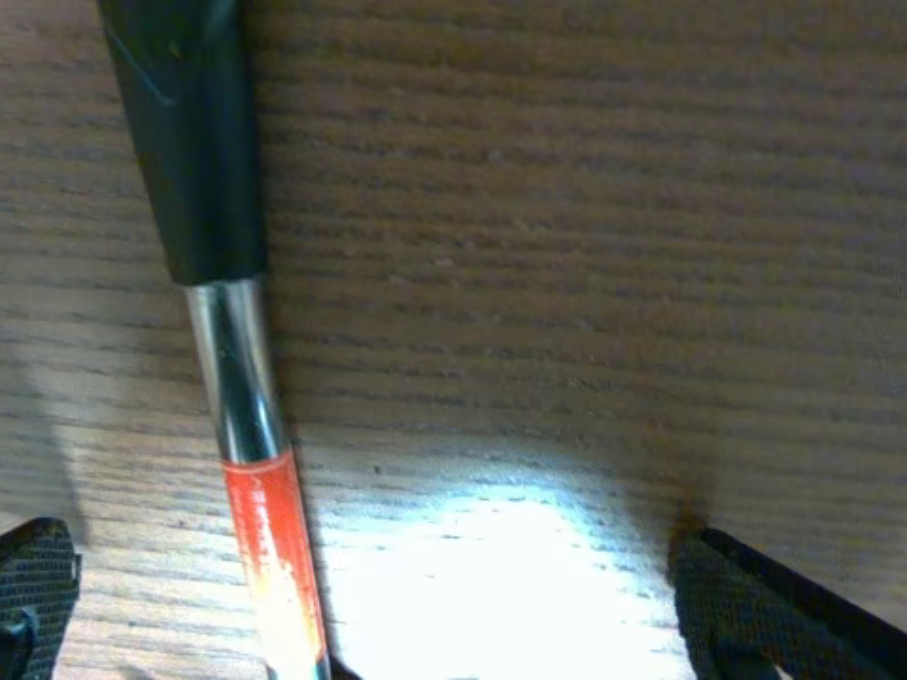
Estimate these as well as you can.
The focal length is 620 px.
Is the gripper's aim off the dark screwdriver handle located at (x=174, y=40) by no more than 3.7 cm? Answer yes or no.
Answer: no
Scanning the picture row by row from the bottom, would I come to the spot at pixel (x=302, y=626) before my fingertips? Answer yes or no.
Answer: yes
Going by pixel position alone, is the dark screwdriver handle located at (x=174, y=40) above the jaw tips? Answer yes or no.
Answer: yes
